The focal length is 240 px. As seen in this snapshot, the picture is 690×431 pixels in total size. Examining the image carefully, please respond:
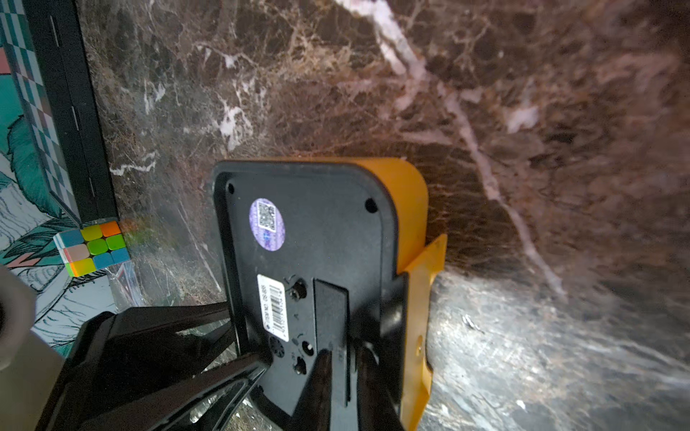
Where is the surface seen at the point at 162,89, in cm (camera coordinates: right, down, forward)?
(-14.5, -10.0, 19.5)

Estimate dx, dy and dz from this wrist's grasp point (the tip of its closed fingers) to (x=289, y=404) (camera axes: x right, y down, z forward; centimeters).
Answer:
(-3.0, 4.6, 4.2)

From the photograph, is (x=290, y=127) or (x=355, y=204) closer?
(x=355, y=204)

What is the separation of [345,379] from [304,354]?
0.077 feet

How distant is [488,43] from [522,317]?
0.10 metres

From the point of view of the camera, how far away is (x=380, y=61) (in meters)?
0.10

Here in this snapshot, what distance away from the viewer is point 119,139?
266mm

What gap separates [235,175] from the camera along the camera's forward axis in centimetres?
11.1

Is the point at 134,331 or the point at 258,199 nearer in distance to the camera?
the point at 258,199

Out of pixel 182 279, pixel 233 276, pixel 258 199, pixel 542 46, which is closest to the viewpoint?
pixel 542 46

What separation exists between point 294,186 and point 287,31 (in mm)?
82

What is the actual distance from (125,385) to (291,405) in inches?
3.67

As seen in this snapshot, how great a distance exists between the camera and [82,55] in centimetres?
25.5

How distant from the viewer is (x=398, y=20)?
0.09m

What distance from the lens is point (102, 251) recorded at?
0.32 meters

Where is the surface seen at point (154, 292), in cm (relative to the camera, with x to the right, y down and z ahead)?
(-25.6, 9.1, 33.0)

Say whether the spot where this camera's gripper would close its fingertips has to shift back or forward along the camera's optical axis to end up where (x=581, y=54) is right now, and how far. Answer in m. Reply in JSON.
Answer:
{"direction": "back", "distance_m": 0.024}

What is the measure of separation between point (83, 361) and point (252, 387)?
0.09 meters

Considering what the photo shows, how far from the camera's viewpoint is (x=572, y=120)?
2.98 inches

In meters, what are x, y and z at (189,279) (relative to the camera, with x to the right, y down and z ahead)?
(-0.163, 0.058, 0.259)

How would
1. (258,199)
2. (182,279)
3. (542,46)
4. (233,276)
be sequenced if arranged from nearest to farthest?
(542,46)
(258,199)
(233,276)
(182,279)

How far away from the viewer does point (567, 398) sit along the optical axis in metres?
0.10

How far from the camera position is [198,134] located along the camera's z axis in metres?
0.18

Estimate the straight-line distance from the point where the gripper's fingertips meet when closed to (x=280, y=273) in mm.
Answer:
44

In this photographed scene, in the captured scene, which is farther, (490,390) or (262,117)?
(262,117)

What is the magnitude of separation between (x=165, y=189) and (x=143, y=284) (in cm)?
19.4

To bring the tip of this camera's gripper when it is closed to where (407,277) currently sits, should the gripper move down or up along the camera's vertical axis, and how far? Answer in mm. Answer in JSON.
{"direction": "up", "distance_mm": 35}
